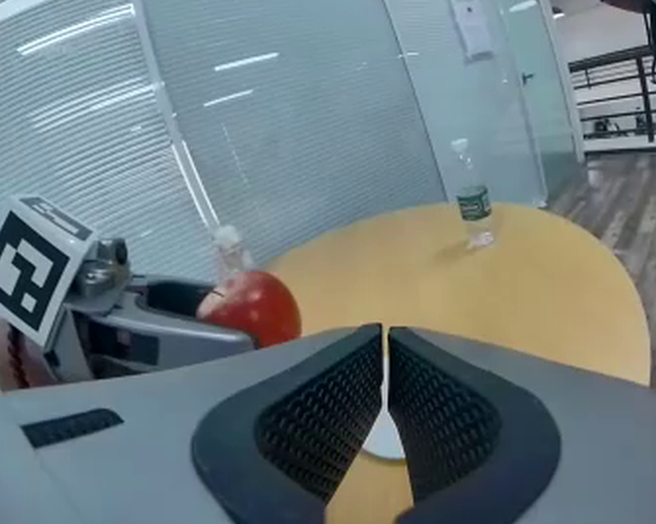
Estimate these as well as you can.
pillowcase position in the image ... pillowcase not visible
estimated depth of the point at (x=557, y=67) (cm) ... 172
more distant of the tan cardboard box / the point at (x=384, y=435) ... not visible
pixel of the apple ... (x=253, y=305)
